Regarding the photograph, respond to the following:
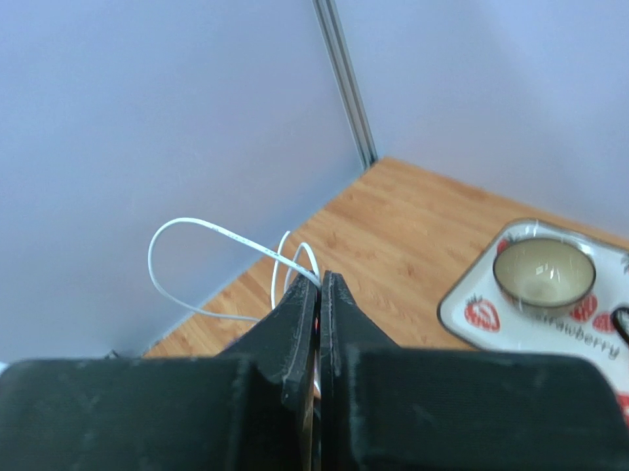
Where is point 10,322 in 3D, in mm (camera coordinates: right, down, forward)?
(-510, 147, 706)

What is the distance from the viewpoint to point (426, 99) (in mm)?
783

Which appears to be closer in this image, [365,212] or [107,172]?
[107,172]

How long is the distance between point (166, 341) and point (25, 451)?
0.862 meters

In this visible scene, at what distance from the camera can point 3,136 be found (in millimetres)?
589

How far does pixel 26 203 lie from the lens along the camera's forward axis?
0.643m

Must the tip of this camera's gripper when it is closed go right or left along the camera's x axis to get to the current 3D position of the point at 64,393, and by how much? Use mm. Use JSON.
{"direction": "left", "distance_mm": 20}

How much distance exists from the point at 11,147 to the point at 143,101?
197 millimetres

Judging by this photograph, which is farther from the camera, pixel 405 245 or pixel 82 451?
pixel 405 245

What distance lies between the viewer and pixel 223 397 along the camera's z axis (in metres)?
0.034

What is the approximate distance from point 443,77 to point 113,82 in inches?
21.13

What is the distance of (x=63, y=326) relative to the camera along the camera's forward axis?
2.496 ft

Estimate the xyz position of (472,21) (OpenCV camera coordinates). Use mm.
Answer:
(232, -313, 610)

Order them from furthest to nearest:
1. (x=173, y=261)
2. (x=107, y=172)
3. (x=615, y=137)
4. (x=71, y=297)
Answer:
(x=173, y=261)
(x=71, y=297)
(x=107, y=172)
(x=615, y=137)

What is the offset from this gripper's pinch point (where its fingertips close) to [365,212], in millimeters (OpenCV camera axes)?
(109, -65, 758)

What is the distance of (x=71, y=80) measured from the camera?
1.998 ft

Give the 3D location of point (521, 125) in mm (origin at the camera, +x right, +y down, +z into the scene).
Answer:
(330, -176, 666)

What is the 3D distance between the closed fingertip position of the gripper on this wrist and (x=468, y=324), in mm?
558

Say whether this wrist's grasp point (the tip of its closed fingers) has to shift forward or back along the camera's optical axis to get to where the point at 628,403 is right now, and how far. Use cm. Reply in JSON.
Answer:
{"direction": "forward", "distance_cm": 35.2}

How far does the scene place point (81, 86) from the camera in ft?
2.029

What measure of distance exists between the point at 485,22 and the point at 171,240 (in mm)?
644

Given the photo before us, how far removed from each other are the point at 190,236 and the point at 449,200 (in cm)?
52.2

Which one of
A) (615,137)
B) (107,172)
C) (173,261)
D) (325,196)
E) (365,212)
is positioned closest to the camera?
(615,137)

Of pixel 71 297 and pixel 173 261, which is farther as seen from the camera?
pixel 173 261

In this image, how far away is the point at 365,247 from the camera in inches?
32.94

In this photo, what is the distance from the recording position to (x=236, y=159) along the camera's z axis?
823 millimetres

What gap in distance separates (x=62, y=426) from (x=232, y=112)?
2.604 ft
